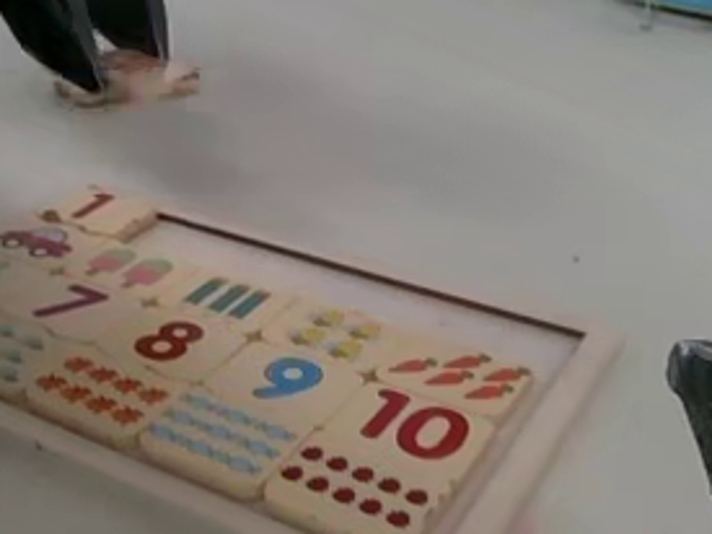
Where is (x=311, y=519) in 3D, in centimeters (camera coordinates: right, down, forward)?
(-1.0, 5.5, 21.7)

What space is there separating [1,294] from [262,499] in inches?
4.69

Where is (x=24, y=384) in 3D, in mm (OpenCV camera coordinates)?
(-86, 31, 253)

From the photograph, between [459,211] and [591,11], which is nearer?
[459,211]

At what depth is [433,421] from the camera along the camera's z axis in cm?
25.0

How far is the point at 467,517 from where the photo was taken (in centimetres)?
22.4

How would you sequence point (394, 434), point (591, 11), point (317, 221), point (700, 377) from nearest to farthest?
point (700, 377), point (394, 434), point (317, 221), point (591, 11)

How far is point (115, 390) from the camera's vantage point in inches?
9.97

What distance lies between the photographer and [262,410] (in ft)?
0.82

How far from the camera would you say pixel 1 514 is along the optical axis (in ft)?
0.71

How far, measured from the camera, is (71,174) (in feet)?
1.25

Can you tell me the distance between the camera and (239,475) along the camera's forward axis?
8.94 inches

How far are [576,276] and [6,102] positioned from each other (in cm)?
27.5

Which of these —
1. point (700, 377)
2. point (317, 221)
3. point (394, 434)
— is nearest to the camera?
point (700, 377)

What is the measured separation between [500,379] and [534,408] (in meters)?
0.01

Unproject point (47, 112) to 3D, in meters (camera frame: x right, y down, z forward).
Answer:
(-0.139, -0.069, 0.442)

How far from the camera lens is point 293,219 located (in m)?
0.35

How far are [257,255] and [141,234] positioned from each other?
42 millimetres

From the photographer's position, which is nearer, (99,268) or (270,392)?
(270,392)

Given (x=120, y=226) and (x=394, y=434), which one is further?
(x=120, y=226)

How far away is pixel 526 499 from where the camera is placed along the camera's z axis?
0.23m

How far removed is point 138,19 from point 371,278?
152 millimetres

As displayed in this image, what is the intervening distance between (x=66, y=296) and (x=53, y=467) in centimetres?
7.7
